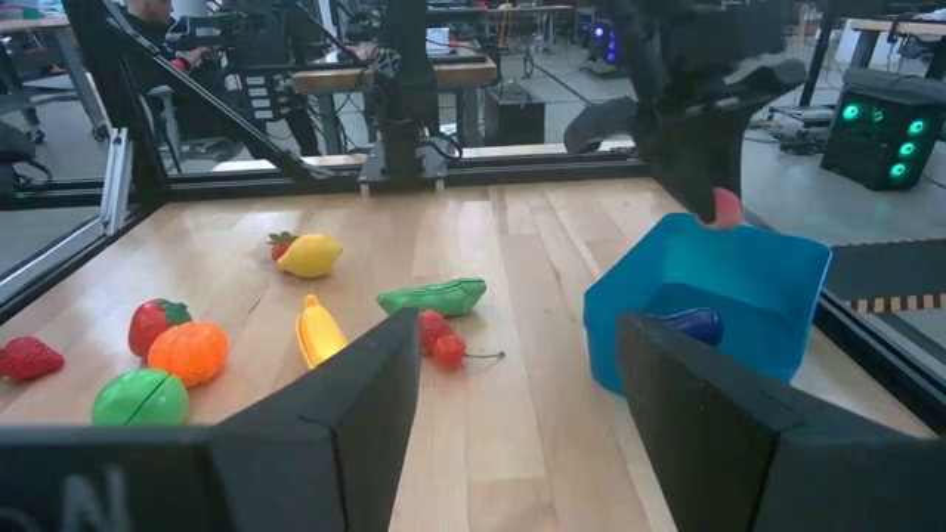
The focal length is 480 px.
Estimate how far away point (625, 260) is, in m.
0.37
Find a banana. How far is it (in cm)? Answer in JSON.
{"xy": [320, 334], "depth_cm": 35.6}
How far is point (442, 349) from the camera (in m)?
0.36
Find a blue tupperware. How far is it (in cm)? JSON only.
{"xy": [747, 272], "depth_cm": 41.4}
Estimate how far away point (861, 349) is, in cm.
34.6
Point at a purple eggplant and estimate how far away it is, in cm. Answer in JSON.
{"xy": [698, 322], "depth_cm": 35.2}
